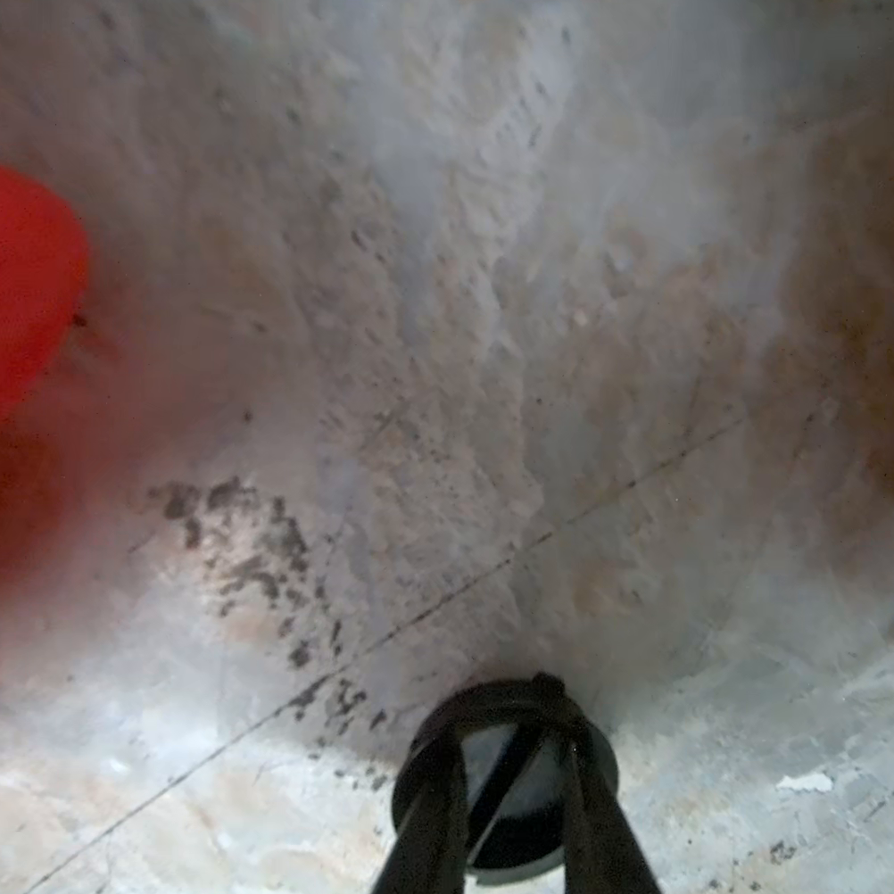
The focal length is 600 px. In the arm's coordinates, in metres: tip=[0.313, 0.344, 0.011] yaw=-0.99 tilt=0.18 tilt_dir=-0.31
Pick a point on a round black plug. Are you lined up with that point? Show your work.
Round black plug: pixel (499, 830)
Where the gripper would land: (503, 785)
Offset right in the image ≈ -0.001 m
Offset up in the image ≈ -0.009 m
Image right, in the arm's axes = (cos(yaw), sin(yaw)) = (cos(-0.99), sin(-0.99)) = (0.549, -0.836)
Image up, in the arm's axes = (-sin(yaw), cos(yaw)) = (0.836, 0.549)
Move = offset right × image right + offset up × image up = -0.001 × (0.549, -0.836) + (-0.009) × (0.836, 0.549) = (-0.008, -0.004) m
Goal = tip + move = (0.313, 0.344) + (-0.008, -0.004) = (0.305, 0.340) m
Length of the move = √((-0.008)² + (-0.004)²) = 0.009 m
Lined up (within 0.02 m)? 0.009 < 0.02, so yes
